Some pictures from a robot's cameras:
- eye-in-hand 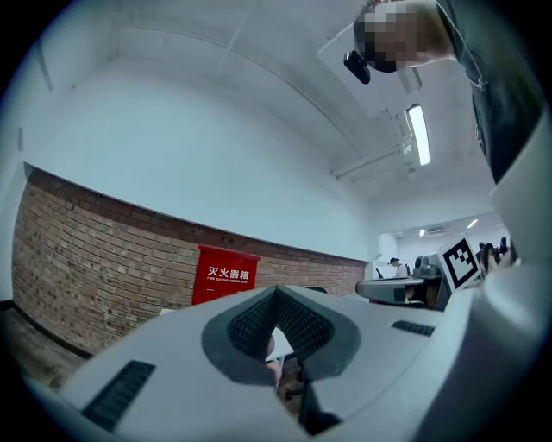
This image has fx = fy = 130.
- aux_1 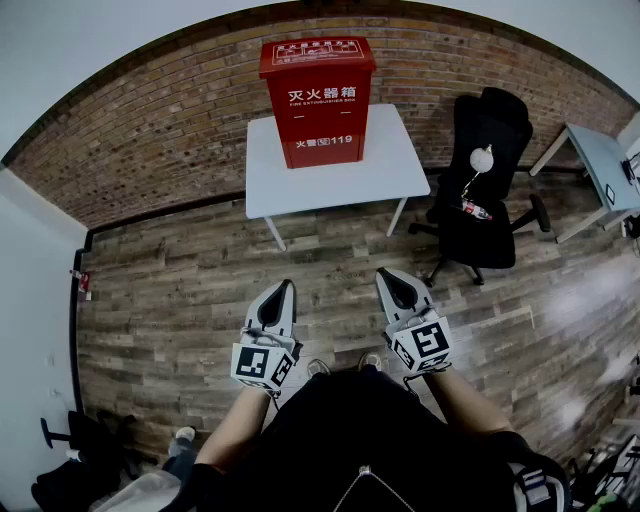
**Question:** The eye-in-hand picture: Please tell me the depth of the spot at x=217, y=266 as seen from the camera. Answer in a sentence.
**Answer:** It's about 0.63 meters away.

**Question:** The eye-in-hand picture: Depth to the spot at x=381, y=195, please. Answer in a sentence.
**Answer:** The spot at x=381, y=195 sits about 2.91 meters away.

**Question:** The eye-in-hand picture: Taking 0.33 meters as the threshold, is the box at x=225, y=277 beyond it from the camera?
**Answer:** yes

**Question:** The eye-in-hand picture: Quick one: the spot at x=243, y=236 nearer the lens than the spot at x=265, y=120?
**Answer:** yes

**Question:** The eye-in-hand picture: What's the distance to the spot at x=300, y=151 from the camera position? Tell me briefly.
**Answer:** Roughly 1.69 meters.

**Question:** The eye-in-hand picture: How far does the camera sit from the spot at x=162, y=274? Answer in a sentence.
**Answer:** I'd estimate 0.74 meters.

